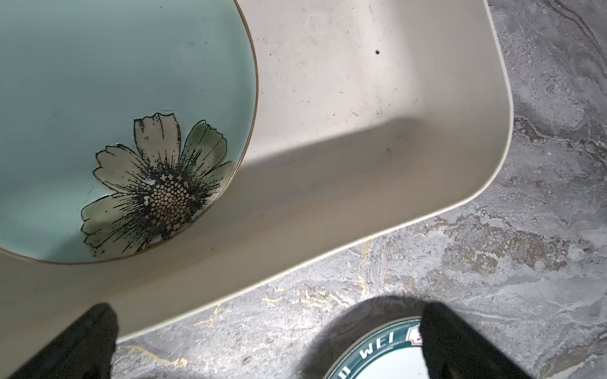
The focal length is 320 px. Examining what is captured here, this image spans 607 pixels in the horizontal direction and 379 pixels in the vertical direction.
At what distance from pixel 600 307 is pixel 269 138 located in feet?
1.017

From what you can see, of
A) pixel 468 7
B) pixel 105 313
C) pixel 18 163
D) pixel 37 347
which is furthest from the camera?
pixel 468 7

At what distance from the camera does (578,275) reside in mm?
304

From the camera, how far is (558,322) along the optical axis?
29.9 cm

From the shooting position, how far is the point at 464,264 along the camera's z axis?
274mm

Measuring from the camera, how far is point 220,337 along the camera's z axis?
224 millimetres

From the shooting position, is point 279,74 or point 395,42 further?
point 395,42

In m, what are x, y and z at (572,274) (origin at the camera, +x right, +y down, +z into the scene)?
(0.221, 0.062, 0.302)

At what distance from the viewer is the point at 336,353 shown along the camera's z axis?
24.8 centimetres

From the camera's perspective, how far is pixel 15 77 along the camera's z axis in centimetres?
16.3

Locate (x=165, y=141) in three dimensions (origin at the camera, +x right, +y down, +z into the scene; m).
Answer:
(-0.089, -0.030, 0.196)

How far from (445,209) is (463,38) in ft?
0.335

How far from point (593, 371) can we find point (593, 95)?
0.217 meters

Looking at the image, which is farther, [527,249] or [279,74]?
[527,249]

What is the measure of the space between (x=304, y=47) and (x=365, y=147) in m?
0.082

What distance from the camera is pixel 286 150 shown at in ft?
0.742

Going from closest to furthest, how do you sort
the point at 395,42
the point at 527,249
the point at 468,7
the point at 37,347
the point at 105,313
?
the point at 105,313
the point at 37,347
the point at 468,7
the point at 395,42
the point at 527,249

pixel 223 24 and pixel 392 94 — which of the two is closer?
pixel 223 24

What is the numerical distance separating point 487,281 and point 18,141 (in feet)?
1.110

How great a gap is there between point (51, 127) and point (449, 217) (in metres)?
0.283

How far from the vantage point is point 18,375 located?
2.58 inches

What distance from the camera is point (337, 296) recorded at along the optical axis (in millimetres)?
246

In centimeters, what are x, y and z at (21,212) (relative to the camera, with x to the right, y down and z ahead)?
(-16.0, 1.2, 17.0)
